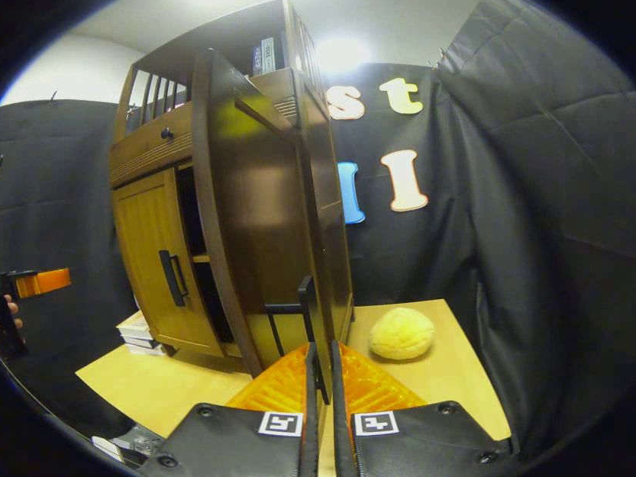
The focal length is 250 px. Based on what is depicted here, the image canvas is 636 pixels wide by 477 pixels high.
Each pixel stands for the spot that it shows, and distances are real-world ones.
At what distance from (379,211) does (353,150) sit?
347mm

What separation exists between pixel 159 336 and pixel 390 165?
1196mm

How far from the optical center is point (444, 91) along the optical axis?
938mm

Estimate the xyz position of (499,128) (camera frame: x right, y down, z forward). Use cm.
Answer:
(63.3, -44.2, 59.6)

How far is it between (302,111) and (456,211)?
949 millimetres

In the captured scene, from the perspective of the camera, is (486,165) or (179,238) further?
(486,165)

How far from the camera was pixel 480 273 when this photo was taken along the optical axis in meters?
0.851

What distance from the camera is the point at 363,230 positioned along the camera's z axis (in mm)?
1114

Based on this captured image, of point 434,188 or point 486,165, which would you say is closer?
point 486,165

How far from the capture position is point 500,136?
0.605m

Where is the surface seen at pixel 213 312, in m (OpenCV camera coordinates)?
(-0.253, 0.202, 0.528)

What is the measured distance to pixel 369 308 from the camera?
868 mm

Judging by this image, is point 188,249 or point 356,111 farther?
point 356,111

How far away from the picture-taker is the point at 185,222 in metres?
0.466

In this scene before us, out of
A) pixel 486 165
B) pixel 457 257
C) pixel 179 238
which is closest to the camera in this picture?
pixel 179 238

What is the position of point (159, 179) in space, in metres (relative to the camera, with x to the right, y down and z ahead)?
(-0.346, -0.147, 0.441)

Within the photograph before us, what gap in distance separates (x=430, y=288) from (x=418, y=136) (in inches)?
33.89

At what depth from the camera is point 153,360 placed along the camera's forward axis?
58.2 cm

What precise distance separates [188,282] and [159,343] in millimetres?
397

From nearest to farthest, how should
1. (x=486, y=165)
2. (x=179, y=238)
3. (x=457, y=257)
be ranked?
(x=179, y=238) < (x=486, y=165) < (x=457, y=257)

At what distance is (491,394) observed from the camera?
1.062 ft

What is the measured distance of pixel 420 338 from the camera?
51.1 cm

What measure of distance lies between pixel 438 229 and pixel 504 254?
0.400 m
